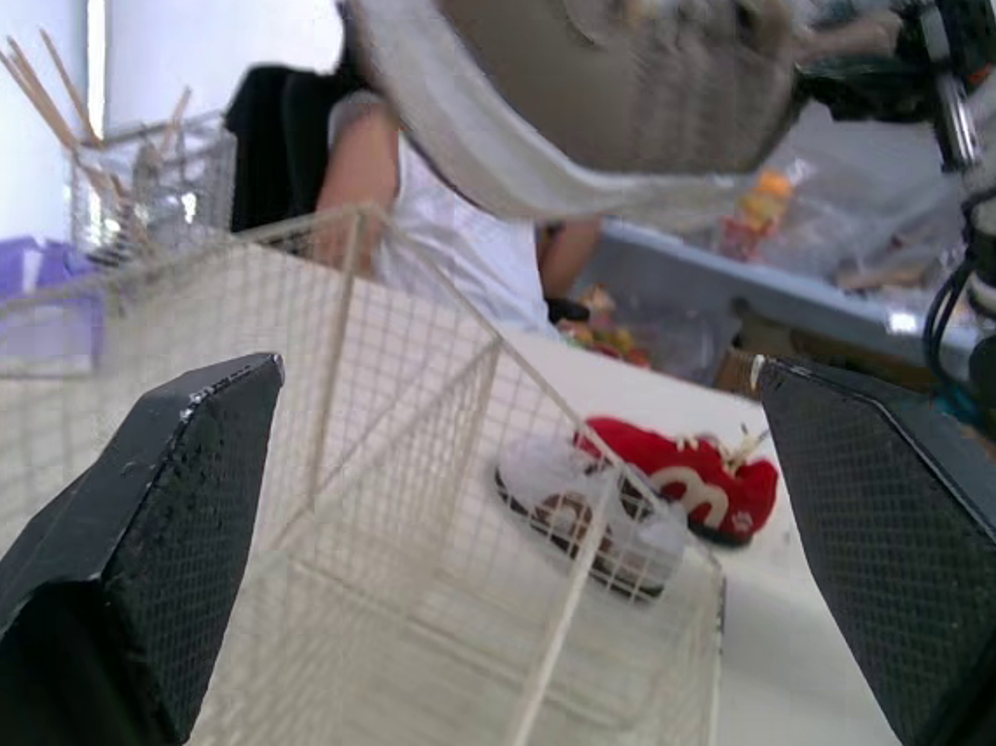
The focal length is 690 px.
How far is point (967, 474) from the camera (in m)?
0.064
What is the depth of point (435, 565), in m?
0.411
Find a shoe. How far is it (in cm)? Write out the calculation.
Pixel: (553, 483)
Endpoints: (501, 455), (675, 567)
Span in the image = √((675 − 501)² + (567 − 455)²) = 207 px
Physical span ≈ 15.0 cm
Distance = focal length × physical span / span in the image = 690 × 15.0 / 207 = 50.0 cm
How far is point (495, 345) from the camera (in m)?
0.289
